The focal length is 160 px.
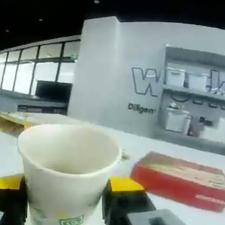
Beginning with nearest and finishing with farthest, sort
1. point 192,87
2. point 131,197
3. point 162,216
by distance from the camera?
point 162,216
point 131,197
point 192,87

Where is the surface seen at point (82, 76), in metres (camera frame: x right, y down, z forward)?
(-0.558, -0.698, 2.897)

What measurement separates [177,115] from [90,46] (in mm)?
2089

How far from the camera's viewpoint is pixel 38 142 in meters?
0.100

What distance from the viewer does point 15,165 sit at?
0.959 feet

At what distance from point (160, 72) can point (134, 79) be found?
467mm

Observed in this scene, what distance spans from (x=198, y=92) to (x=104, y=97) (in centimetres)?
162.5

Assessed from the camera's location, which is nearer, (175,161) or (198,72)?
(175,161)

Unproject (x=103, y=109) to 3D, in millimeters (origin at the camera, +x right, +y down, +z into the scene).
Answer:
(-166, -58, 2828)

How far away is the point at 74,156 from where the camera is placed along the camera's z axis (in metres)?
0.119

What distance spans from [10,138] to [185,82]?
2.016 metres

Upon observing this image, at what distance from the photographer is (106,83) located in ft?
9.134

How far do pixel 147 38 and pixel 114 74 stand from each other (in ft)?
3.132

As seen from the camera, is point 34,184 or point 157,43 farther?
point 157,43

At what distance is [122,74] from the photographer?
276.1cm

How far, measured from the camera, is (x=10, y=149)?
14.14 inches

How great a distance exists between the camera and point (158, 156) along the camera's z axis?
1.474 ft

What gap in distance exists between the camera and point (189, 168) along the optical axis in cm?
37.2

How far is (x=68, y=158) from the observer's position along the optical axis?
118 mm

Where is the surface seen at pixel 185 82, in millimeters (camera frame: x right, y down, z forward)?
(995, -370, 1884)

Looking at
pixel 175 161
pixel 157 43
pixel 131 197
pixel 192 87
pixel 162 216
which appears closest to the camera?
pixel 162 216

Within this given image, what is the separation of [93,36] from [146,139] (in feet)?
8.492

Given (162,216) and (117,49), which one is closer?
(162,216)
